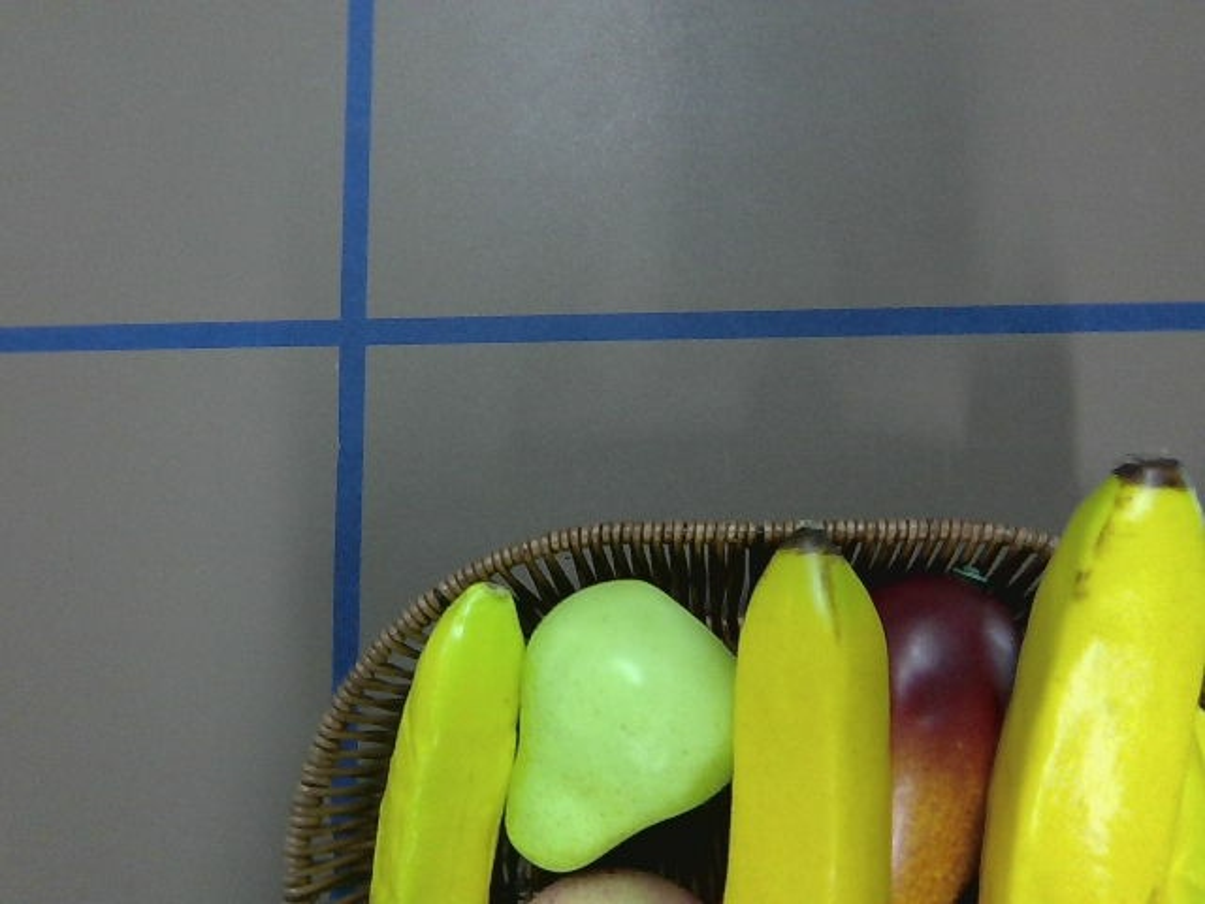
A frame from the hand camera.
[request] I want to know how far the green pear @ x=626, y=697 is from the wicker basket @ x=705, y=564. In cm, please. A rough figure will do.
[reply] 6
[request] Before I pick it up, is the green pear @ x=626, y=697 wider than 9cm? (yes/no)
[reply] no
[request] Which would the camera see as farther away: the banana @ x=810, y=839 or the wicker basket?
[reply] wicker basket
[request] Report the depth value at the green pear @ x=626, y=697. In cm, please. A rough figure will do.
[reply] 23
